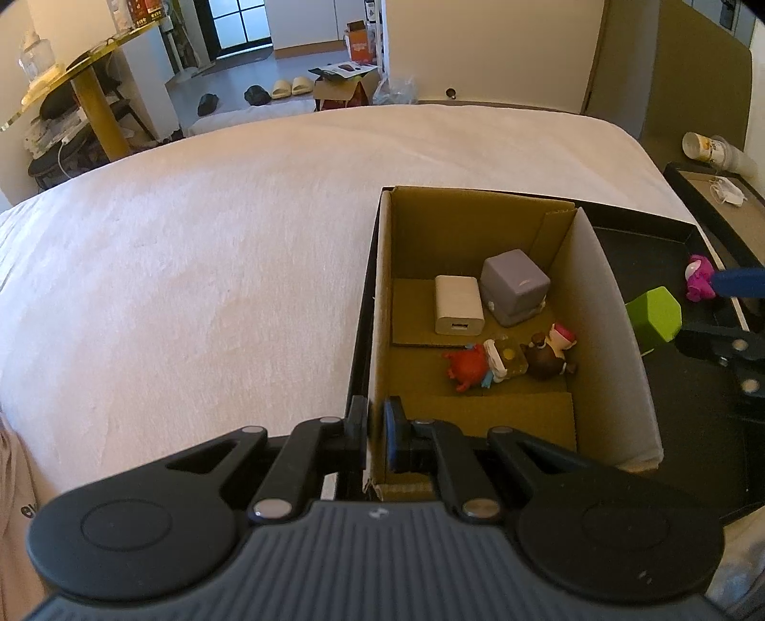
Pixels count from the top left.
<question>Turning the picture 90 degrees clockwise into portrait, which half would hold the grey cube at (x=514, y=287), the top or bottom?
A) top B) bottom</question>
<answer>B</answer>
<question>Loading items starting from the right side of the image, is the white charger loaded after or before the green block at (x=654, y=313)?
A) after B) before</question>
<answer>A</answer>
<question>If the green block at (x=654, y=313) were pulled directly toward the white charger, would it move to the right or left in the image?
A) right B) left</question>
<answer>B</answer>
